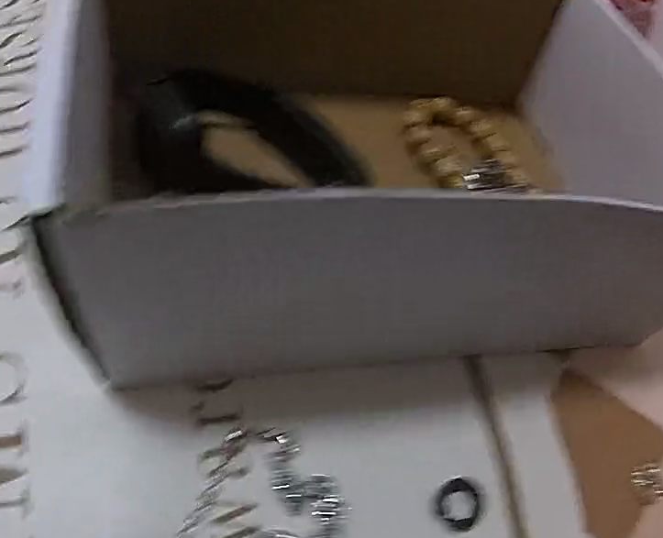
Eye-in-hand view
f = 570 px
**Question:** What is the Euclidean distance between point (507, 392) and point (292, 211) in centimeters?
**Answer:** about 10.0 centimeters

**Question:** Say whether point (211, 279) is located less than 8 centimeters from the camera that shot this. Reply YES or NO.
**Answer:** NO

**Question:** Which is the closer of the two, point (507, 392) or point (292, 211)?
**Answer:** point (292, 211)

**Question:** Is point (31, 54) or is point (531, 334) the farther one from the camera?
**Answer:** point (31, 54)

